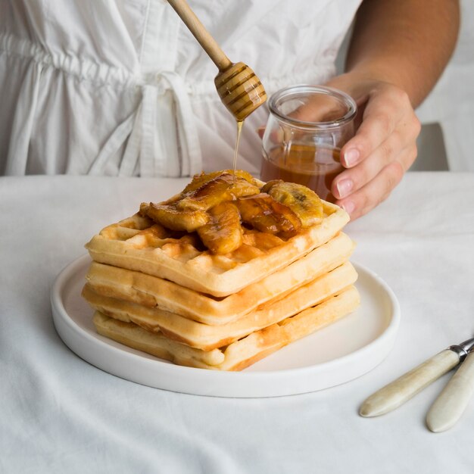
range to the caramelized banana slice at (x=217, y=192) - 28.7 inches
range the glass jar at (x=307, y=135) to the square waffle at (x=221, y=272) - 9.6 inches
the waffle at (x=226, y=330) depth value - 26.5 inches
